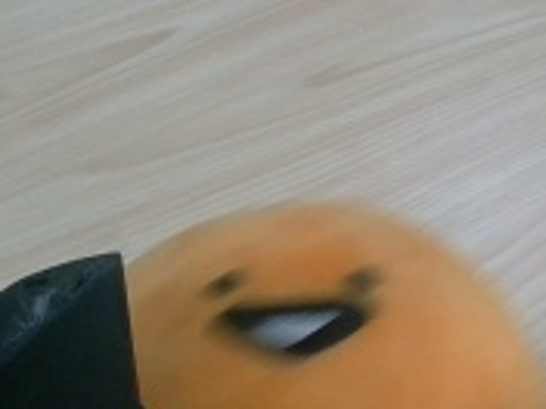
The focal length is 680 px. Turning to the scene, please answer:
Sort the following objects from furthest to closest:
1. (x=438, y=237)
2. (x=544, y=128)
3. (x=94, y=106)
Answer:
(x=94, y=106), (x=544, y=128), (x=438, y=237)

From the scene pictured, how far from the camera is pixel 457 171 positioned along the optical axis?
253mm

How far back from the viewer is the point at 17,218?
0.845ft

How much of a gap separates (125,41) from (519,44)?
6.61 inches

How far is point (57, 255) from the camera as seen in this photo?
0.248m

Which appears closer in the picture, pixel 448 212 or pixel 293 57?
pixel 448 212

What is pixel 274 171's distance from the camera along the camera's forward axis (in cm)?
26.0

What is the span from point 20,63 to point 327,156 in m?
0.132

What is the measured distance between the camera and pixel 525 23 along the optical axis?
0.971 feet

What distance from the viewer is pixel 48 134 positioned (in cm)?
27.7

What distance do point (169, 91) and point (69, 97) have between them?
38 millimetres

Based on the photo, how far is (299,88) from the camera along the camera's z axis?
0.926ft

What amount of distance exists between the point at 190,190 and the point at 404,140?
0.274 feet

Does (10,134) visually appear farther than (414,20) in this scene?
No

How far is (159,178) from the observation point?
26.2cm

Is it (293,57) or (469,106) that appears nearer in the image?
(469,106)

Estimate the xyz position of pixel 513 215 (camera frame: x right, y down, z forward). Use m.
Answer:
(0.089, 0.004, 0.241)

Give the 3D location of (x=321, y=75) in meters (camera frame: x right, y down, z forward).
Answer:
(0.021, -0.053, 0.285)

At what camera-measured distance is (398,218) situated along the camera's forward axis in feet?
0.801

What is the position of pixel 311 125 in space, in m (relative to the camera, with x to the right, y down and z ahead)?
(0.016, -0.031, 0.271)

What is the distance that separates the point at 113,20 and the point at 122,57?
0.023 metres

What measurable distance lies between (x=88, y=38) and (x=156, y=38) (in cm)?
2.8

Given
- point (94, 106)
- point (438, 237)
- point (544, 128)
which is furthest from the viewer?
point (94, 106)
